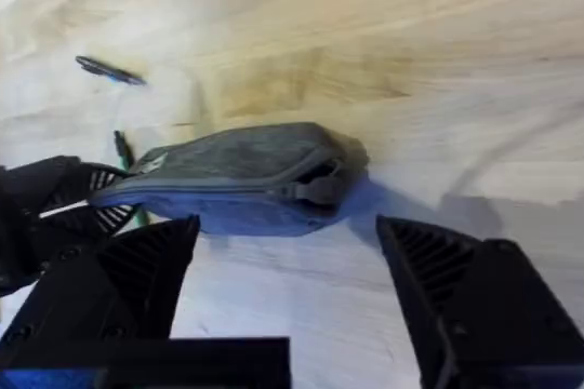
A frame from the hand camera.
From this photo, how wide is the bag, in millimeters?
80
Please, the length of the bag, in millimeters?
189
